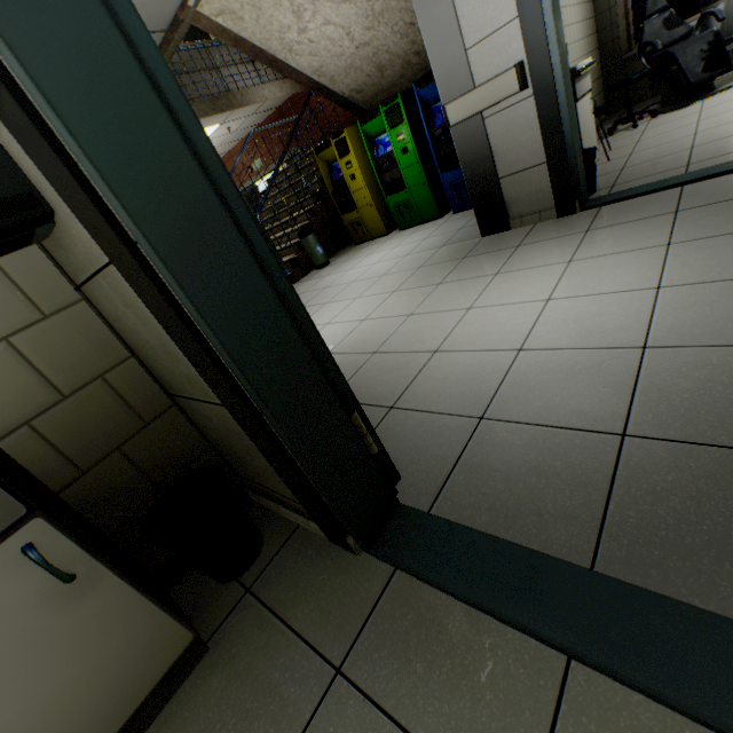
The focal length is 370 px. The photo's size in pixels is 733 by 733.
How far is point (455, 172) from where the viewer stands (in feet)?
15.4

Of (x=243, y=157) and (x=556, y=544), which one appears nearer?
(x=556, y=544)

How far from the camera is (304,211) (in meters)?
6.22

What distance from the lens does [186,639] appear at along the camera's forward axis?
113 cm

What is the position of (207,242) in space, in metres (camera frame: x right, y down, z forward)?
(-0.36, -0.28, 0.83)

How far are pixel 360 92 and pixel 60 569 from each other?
258 inches

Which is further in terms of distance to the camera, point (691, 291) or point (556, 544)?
point (691, 291)

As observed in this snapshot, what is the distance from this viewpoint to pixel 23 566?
0.86m

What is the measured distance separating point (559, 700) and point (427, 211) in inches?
213

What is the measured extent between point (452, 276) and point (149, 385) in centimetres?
244

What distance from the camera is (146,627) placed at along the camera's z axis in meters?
1.05

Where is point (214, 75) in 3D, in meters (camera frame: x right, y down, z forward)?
(-3.29, -6.33, 7.95)

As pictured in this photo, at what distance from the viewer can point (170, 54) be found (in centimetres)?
463

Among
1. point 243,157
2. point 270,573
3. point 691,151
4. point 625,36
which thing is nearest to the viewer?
point 270,573

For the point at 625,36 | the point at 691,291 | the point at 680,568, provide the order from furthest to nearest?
the point at 625,36, the point at 691,291, the point at 680,568

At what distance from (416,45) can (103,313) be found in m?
5.40

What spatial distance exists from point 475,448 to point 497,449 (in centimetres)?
8

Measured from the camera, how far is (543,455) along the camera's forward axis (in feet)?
4.18

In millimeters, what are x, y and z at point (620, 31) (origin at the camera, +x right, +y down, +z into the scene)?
(3907, -5159, 5645)

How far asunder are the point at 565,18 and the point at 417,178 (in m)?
2.68

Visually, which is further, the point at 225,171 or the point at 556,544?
the point at 556,544

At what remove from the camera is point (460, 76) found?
2.94 metres

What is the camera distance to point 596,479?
1.12 m
